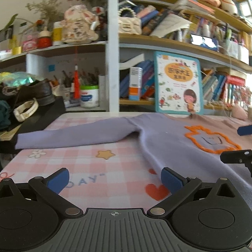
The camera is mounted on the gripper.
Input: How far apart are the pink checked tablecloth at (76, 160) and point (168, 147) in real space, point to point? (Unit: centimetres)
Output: 18.3 centimetres
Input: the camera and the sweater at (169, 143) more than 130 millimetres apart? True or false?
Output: True
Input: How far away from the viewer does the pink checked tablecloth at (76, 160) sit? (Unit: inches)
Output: 9.6 inches
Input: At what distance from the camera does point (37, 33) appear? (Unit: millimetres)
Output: 493 millimetres
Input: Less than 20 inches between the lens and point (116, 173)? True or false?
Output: True
